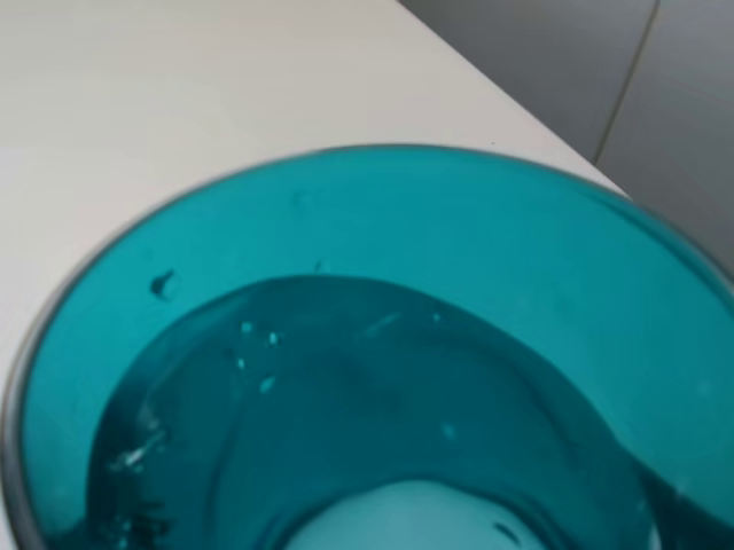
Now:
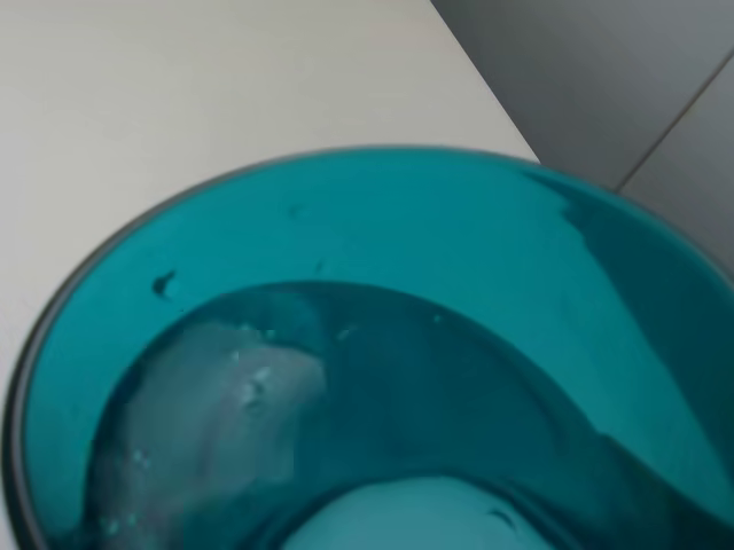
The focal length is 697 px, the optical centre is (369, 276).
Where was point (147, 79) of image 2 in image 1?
[124, 120]
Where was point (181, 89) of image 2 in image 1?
[157, 121]
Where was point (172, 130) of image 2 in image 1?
[154, 158]
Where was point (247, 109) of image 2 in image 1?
[221, 123]
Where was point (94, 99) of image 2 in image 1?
[79, 149]
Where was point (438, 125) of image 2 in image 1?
[411, 91]
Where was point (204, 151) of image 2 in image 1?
[187, 170]
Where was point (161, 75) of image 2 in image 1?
[136, 113]
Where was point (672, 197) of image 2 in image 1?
[671, 100]
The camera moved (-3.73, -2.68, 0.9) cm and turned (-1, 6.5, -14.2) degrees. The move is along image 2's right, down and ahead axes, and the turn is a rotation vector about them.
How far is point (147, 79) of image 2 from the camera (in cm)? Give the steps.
Same point in image 1: (124, 120)
Lens distortion: small
With the camera's turn undone = (124, 120) rotated by (1, -6.5, 14.2) degrees = (81, 32)
Shift in x = 81 - 147 = -66 px
Pixels from centre = 81 - 369 = -288 px
Depth = (focal length * move right - pixels from centre * move ahead) / shift = (697 * (-3.73) - (-288) * 0.9) / (-66) = (-2599.81 - (-259.2)) / (-66) = -2340.61 / (-66) = 35.5 cm
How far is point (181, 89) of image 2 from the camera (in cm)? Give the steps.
Same point in image 1: (157, 121)
Lens distortion: small
With the camera's turn undone = (157, 121) rotated by (1, -6.5, 14.2) degrees = (116, 43)
Shift in x = 116 - 181 = -65 px
Pixels from centre = 116 - 369 = -253 px
Depth = (focal length * move right - pixels from centre * move ahead) / shift = (697 * (-3.73) - (-253) * 0.9) / (-65) = (-2599.81 - (-227.7)) / (-65) = -2372.11 / (-65) = 36.5 cm
